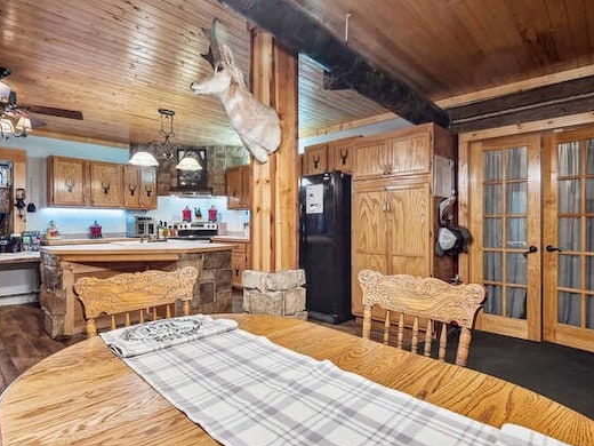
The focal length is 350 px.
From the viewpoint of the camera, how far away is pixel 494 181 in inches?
143

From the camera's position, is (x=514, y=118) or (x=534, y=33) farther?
(x=514, y=118)

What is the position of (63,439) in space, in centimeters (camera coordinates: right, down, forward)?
(-44, 41, 63)

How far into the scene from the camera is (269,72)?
2.10m

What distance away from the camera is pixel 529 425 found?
734 millimetres

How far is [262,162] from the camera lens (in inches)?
82.9

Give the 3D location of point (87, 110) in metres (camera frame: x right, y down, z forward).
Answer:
(-2.64, -1.41, 4.28)

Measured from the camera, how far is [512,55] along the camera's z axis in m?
2.95

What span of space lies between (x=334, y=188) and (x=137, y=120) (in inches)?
115

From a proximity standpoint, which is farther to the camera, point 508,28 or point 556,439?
point 508,28

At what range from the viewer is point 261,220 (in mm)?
2146

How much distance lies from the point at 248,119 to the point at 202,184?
14.7 feet

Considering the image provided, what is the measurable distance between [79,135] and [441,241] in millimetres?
5490

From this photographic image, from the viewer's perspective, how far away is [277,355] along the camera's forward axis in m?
1.04

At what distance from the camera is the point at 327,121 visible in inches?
186

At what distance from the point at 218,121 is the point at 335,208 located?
7.21ft

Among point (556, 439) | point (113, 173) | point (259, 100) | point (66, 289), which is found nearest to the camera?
point (556, 439)

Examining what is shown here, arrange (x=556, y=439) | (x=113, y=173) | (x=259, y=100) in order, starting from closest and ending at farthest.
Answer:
(x=556, y=439), (x=259, y=100), (x=113, y=173)

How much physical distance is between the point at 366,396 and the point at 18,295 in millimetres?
5776

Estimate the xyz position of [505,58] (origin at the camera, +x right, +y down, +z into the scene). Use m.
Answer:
(1.75, -1.38, 3.01)

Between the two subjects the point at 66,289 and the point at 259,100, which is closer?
the point at 259,100

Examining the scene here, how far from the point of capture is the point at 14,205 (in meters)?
4.86

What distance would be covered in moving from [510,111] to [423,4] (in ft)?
5.90
